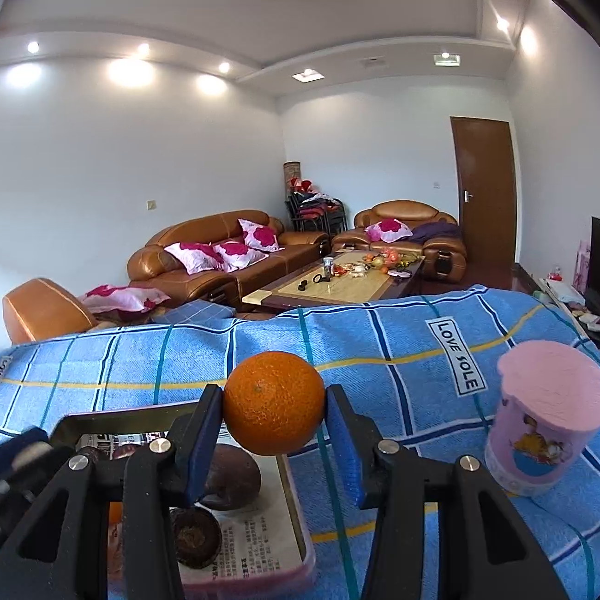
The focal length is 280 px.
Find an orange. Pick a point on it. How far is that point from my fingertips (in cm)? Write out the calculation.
Where the fingertips would meet: at (273, 396), depth: about 12.9 cm
Orange: at (274, 392), depth: about 10.7 cm
Ahead = object depth - fingertip depth = 10.7 - 12.9 = -2.2 cm
Right of the fingertips: about 0.0 cm
Down from the fingertips: about -0.8 cm
Total distance = sqrt(ahead^2 + right^2 + down^2) = sqrt((-2.2)^2 + 0.0^2 + (-0.8)^2) = 2.3 cm
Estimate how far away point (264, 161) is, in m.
3.650
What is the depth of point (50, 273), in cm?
173.0
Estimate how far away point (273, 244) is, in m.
2.973
